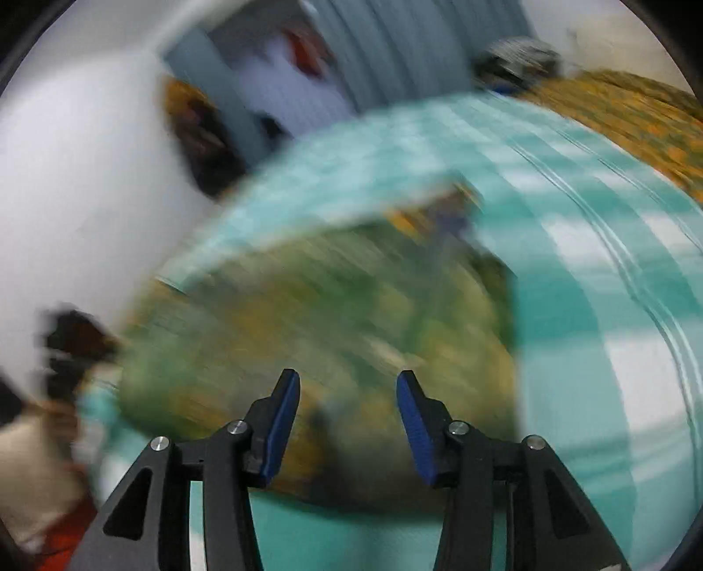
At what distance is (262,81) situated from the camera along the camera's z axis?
9.237 feet

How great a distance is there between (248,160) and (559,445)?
2.87 m

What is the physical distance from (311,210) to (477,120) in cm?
65.6

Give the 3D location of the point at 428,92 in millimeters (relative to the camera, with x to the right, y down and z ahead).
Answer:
(648, -1667, 1587)

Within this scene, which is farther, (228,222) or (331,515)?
(228,222)

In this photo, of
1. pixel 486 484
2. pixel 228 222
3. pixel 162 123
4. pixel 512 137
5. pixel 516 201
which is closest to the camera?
pixel 486 484

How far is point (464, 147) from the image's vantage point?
0.49 m

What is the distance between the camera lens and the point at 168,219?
191.6cm

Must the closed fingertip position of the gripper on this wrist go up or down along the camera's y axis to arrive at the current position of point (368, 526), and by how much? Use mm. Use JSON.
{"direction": "down", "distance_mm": 88}

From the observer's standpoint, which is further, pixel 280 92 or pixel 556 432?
pixel 280 92

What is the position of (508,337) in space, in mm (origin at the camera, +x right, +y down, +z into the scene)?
(110, 23, 160)

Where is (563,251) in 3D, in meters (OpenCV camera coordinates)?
(0.211, -0.050, 0.198)

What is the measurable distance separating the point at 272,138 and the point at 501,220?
314.1 cm

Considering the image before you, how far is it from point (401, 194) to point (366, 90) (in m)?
2.09

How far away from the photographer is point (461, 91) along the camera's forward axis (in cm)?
146.6

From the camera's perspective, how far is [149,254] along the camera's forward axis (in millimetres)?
1749

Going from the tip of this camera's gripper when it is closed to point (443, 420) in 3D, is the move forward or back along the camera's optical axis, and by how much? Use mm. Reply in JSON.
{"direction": "back", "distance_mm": 49}

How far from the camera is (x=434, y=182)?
0.40 metres

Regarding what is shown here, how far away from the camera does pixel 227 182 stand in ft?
7.05

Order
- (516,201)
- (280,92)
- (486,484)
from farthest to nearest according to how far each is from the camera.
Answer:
(280,92) → (516,201) → (486,484)

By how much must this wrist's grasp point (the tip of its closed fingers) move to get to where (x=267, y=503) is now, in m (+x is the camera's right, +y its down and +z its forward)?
(-0.054, 0.098, 0.011)

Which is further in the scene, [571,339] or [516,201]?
[516,201]

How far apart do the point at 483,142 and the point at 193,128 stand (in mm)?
2314

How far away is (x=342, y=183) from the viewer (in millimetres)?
546

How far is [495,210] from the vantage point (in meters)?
0.28

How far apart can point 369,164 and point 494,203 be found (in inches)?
15.13

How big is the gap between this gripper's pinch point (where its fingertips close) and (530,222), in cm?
27.0
